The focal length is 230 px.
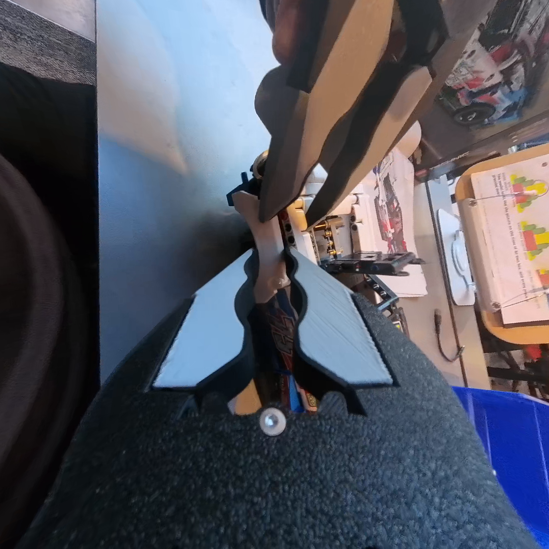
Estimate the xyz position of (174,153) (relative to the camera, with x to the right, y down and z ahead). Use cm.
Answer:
(-7.6, -9.3, 17.6)

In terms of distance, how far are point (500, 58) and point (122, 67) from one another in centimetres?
53.3

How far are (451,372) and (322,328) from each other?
503 millimetres

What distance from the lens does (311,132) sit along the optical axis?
10.1 cm

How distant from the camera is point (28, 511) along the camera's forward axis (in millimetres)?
115

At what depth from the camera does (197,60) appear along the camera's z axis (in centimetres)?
20.2

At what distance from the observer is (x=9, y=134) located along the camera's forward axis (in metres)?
0.18

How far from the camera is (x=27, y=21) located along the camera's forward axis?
0.67 meters

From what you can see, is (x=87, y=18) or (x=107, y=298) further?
(x=87, y=18)

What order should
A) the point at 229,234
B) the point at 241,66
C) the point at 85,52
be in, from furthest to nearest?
the point at 85,52 > the point at 241,66 > the point at 229,234

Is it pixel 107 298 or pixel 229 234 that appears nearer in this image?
pixel 107 298

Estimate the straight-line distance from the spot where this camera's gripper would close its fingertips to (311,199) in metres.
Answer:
0.05

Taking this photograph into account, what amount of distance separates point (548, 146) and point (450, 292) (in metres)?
0.29

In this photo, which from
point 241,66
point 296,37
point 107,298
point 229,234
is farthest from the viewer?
point 241,66

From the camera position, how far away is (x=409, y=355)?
0.07 metres

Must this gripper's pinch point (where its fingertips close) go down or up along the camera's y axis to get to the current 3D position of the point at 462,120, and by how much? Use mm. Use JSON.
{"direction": "up", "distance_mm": 247}

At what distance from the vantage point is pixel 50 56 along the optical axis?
69.3 cm

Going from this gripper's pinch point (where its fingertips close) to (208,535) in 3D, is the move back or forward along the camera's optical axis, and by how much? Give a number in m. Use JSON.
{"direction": "back", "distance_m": 0.116}

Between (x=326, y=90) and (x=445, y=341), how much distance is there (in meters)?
0.51

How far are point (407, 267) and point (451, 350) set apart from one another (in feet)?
0.69

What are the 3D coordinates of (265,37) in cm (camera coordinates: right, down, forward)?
(-1.0, -27.0, 26.3)

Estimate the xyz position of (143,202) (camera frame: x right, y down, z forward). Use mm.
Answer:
(-89, -49, 157)

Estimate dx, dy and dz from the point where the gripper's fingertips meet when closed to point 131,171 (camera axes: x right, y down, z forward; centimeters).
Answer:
(-9.6, -5.6, 0.3)

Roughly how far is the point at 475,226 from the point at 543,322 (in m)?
0.20

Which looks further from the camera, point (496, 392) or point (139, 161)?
point (496, 392)

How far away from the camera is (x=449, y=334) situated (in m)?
0.46

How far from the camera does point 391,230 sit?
374mm
